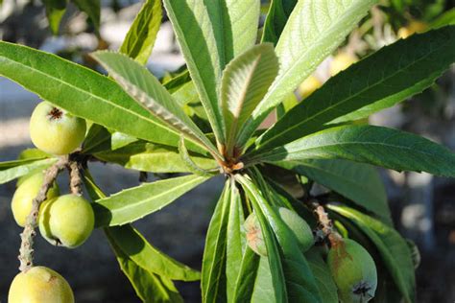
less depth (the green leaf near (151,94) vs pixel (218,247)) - The green leaf near (151,94)
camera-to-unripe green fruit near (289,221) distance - 58.6 centimeters
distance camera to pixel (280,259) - 56.6 centimeters
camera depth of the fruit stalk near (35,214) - 60.8 centimeters
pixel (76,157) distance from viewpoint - 66.5 centimeters
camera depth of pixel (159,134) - 61.4 centimeters
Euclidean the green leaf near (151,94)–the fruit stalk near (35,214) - 14.2 centimeters
